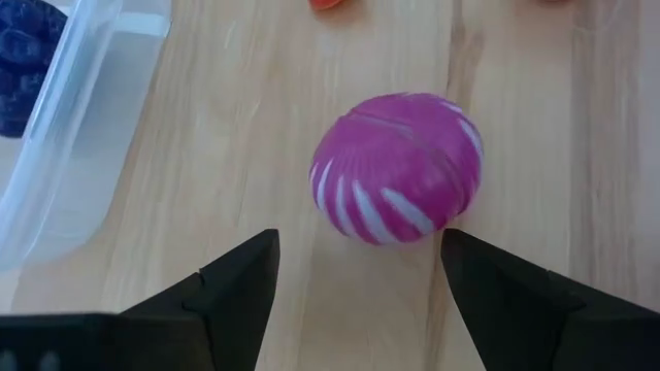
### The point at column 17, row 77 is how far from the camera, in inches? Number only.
5.6

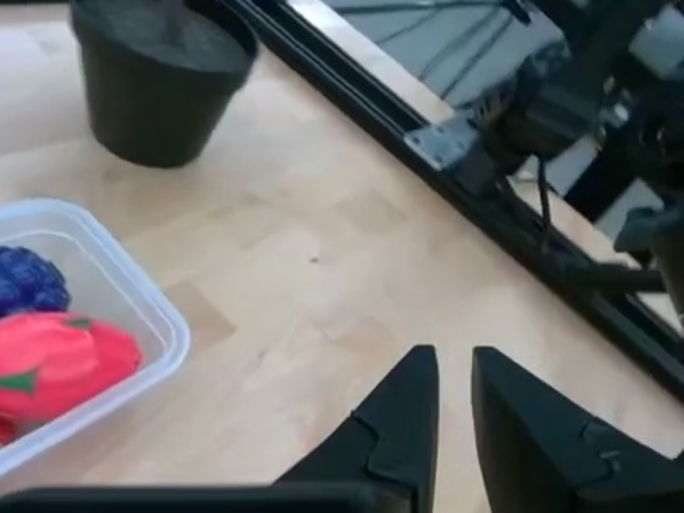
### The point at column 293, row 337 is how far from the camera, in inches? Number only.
14.9

